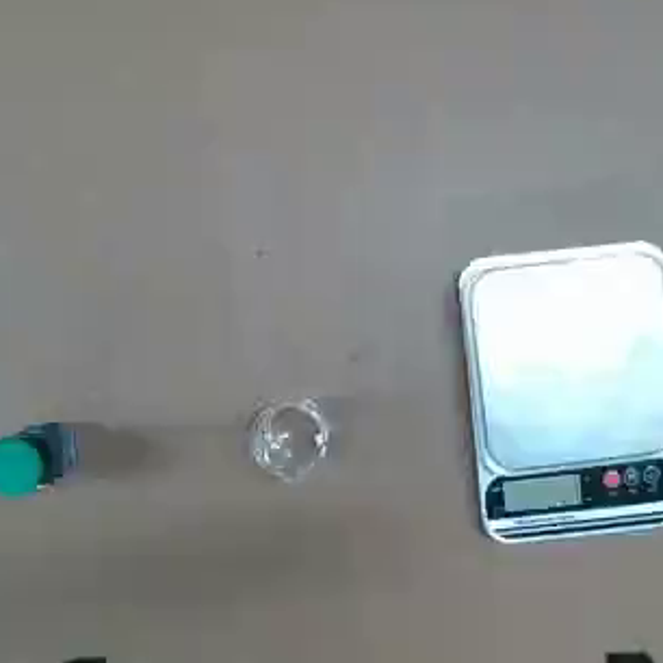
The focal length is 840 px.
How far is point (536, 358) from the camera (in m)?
0.574
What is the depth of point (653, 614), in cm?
62.0
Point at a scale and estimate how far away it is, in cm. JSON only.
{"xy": [566, 328], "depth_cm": 57.3}
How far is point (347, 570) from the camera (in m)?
0.614
